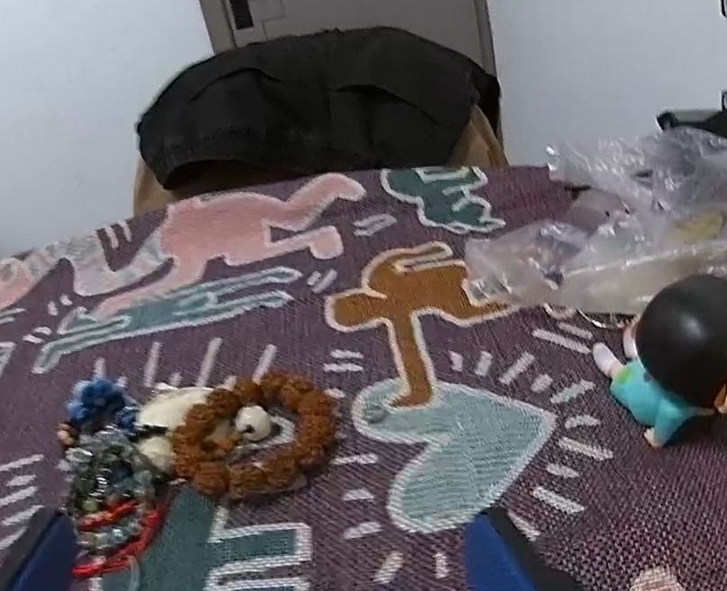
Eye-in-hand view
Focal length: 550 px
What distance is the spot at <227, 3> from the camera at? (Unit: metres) around 1.512 m
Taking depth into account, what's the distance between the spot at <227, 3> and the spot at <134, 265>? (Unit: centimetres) around 132.5 cm
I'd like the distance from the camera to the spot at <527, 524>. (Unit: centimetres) around 23.4 cm
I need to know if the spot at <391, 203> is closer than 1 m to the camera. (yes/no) yes
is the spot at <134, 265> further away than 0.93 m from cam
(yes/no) no
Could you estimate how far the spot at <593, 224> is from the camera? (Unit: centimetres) around 38.6 cm
